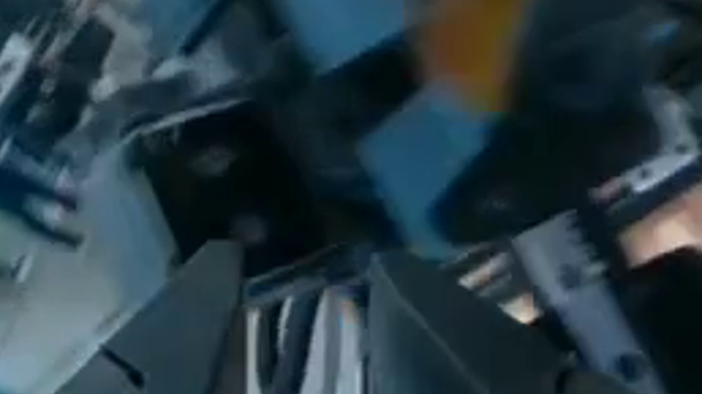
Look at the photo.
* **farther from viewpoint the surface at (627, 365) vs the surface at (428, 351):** the surface at (627, 365)
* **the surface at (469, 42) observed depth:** 16 centimetres
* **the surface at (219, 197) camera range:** 20 centimetres
